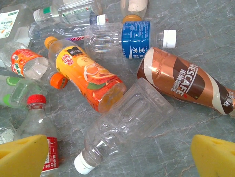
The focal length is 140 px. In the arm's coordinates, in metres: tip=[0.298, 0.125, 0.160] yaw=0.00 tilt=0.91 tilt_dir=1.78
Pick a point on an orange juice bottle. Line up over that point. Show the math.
Orange juice bottle: at (86, 75)
Spot straight below the gripper: (143, 147)
Gap right in the image ≈ -0.074 m
Gap up in the image ≈ 0.102 m
Image right, in the arm's axes = (cos(yaw), sin(yaw)) = (cos(0.00), sin(0.00)) = (1.000, 0.000)
Image up, in the arm's axes = (-sin(yaw), cos(yaw)) = (0.000, 1.000)
Move = gap right · image right + gap up · image up = -0.074 · (1.000, 0.000) + 0.102 · (0.000, 1.000) = (-0.074, 0.102) m
Target = tip + move = (0.298, 0.125) + (-0.074, 0.102) = (0.224, 0.227) m
Length of the move = √((-0.074)² + 0.102²) = 0.126 m
Lined up before the move (within 0.02 m)? 0.126 ≥ 0.02, so no
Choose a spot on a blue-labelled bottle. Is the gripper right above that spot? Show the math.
Blue-labelled bottle: at (128, 38)
Spot straight below the gripper: (143, 147)
Gap right in the image ≈ -0.006 m
Gap up in the image ≈ 0.162 m
Image right, in the arm's axes = (cos(yaw), sin(yaw)) = (cos(0.00), sin(0.00)) = (1.000, 0.000)
Image up, in the arm's axes = (-sin(yaw), cos(yaw)) = (0.000, 1.000)
Move = gap right · image right + gap up · image up = -0.006 · (1.000, 0.000) + 0.162 · (0.000, 1.000) = (-0.006, 0.162) m
Target = tip + move = (0.298, 0.125) + (-0.006, 0.162) = (0.292, 0.287) m
Length of the move = √((-0.006)² + 0.162²) = 0.162 m
Lined up (within 0.02 m)? 0.162 ≥ 0.02, so no
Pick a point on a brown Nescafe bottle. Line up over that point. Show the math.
Brown Nescafe bottle: at (180, 82)
Spot straight below the gripper: (143, 147)
Gap right in the image ≈ 0.060 m
Gap up in the image ≈ 0.078 m
Image right, in the arm's axes = (cos(yaw), sin(yaw)) = (cos(0.00), sin(0.00)) = (1.000, 0.000)
Image up, in the arm's axes = (-sin(yaw), cos(yaw)) = (0.000, 1.000)
Move = gap right · image right + gap up · image up = 0.060 · (1.000, 0.000) + 0.078 · (0.000, 1.000) = (0.060, 0.078) m
Target = tip + move = (0.298, 0.125) + (0.060, 0.078) = (0.358, 0.203) m
Length of the move = √(0.060² + 0.078²) = 0.098 m
Lined up before the move (within 0.02 m)? 0.098 ≥ 0.02, so no
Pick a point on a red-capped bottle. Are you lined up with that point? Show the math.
Red-capped bottle: at (36, 125)
Spot straight below the gripper: (143, 147)
Gap right in the image ≈ -0.171 m
Gap up in the image ≈ 0.035 m
Image right, in the arm's axes = (cos(yaw), sin(yaw)) = (cos(0.00), sin(0.00)) = (1.000, 0.000)
Image up, in the arm's axes = (-sin(yaw), cos(yaw)) = (0.000, 1.000)
Move = gap right · image right + gap up · image up = -0.171 · (1.000, 0.000) + 0.035 · (0.000, 1.000) = (-0.171, 0.035) m
Target = tip + move = (0.298, 0.125) + (-0.171, 0.035) = (0.127, 0.160) m
Length of the move = √((-0.171)² + 0.035²) = 0.175 m
Lined up (within 0.02 m)? 0.175 ≥ 0.02, so no
